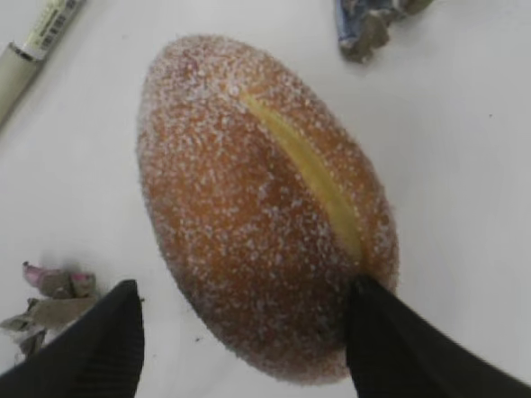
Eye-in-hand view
<question>What's the planar correction from the current tool axis to the beige pen in cm?</question>
<answer>About 7.9 centimetres to the left and 4.9 centimetres up.</answer>
